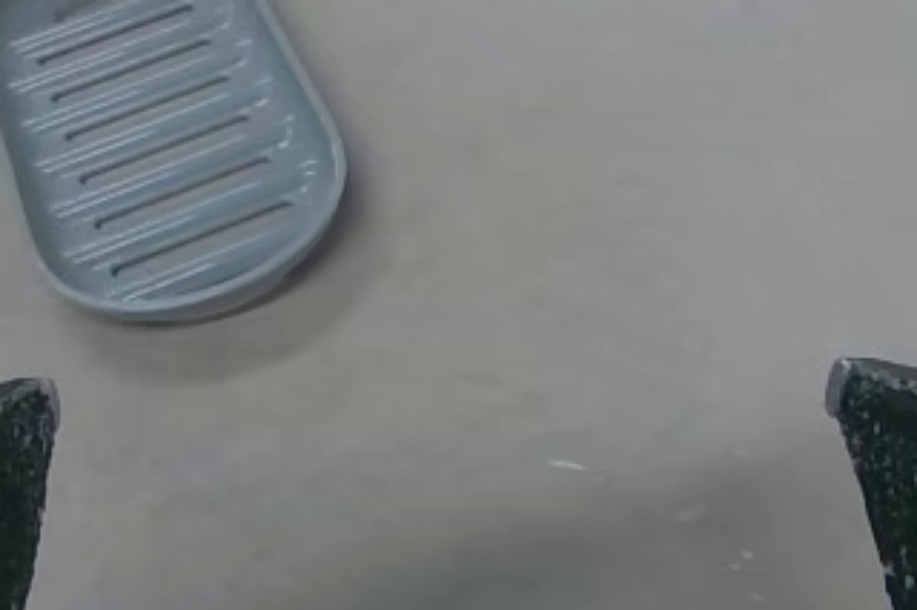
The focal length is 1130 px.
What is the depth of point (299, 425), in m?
0.163
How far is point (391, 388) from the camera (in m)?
0.165
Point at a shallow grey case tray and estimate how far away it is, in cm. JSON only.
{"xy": [170, 141], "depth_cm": 19.7}
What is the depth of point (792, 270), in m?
0.167
